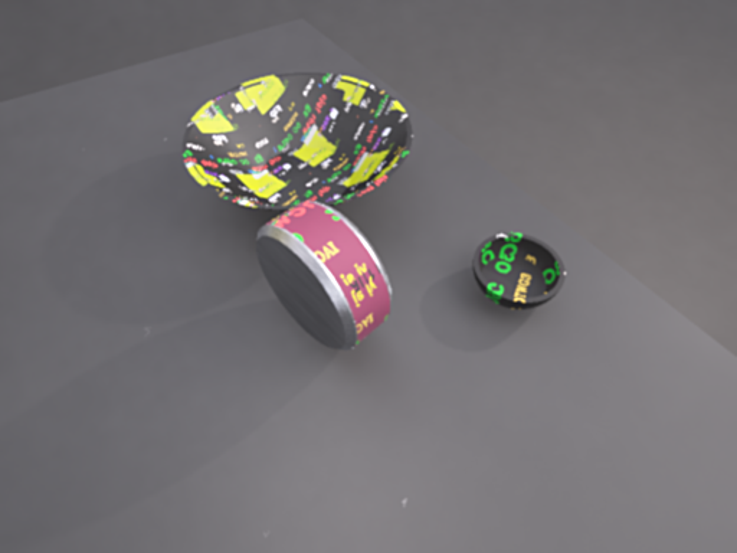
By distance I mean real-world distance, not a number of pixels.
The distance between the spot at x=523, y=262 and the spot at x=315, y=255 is 166 millimetres.
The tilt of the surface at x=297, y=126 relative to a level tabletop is 44 degrees.
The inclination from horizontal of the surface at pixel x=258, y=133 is 44 degrees.
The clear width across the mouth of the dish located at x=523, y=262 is 52 millimetres.
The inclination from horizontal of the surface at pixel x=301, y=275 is 90 degrees.
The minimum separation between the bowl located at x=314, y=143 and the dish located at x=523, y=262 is 76 millimetres.
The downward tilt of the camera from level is 51 degrees.
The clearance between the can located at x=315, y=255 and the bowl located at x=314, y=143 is 13 millimetres.
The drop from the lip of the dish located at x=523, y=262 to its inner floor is 14 millimetres.
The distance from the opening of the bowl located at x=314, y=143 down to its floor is 43 millimetres.
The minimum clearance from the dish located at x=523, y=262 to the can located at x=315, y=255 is 68 millimetres.
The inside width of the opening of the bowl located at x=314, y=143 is 163 millimetres.
